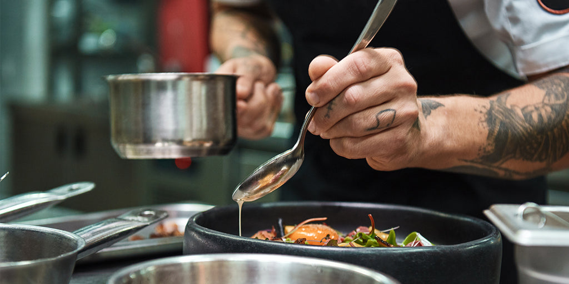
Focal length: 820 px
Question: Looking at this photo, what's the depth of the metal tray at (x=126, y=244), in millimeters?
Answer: 825 millimeters

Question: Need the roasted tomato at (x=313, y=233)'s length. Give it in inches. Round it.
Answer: 2 inches

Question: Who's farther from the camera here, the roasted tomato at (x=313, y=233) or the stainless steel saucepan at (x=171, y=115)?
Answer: The stainless steel saucepan

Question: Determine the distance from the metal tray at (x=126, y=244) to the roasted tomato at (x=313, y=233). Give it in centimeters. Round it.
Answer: 20 centimeters

